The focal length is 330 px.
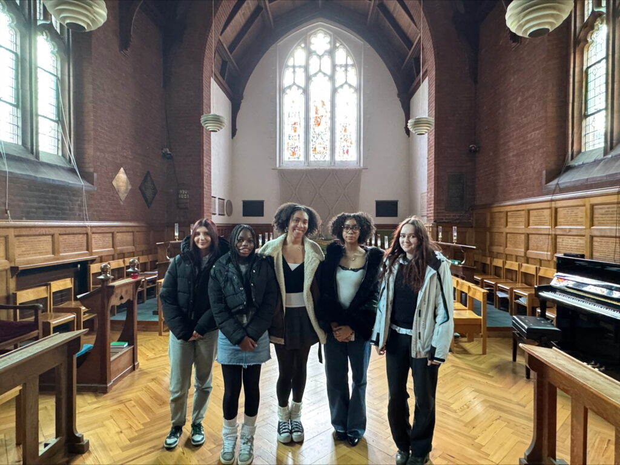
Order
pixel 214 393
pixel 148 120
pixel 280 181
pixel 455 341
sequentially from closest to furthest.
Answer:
pixel 214 393, pixel 455 341, pixel 148 120, pixel 280 181

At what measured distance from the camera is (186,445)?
2.09m

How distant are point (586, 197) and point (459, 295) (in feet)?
6.99

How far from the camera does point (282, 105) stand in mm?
10258

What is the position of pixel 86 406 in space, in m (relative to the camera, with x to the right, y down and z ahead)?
(-1.76, 1.37, 2.58)

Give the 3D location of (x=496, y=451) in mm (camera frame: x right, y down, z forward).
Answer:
(1170, 1375, 2049)

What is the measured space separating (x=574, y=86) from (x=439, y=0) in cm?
364

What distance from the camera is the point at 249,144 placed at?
10.1 m

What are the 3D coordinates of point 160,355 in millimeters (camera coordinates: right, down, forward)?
(-1655, 1361, 3611)

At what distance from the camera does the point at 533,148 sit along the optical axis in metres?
5.49

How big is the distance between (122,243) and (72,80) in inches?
107

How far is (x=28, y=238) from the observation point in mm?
3990

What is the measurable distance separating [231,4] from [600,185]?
8.00 m

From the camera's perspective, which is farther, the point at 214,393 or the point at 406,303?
the point at 214,393

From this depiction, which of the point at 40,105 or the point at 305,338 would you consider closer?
the point at 305,338

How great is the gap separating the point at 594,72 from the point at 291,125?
7.34m

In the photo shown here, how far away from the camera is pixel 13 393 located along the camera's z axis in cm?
229

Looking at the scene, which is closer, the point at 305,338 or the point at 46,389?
the point at 305,338

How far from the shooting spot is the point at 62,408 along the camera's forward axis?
2.04 meters

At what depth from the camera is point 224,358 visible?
1873 mm

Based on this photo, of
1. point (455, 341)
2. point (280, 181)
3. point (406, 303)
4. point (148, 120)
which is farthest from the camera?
point (280, 181)

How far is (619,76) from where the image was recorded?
172 inches

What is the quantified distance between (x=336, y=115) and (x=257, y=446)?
9.68 metres
